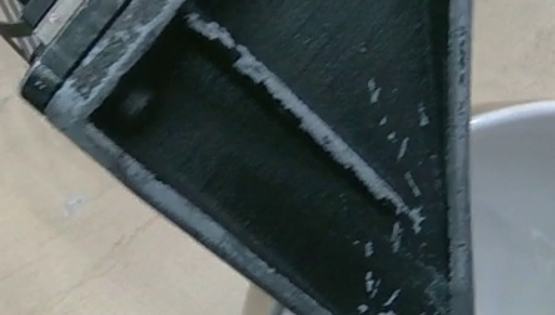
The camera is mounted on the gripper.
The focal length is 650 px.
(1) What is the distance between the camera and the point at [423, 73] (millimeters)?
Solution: 104
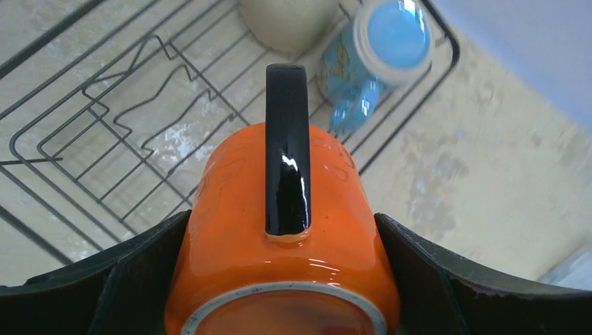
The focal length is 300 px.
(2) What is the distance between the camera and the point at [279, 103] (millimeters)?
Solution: 96
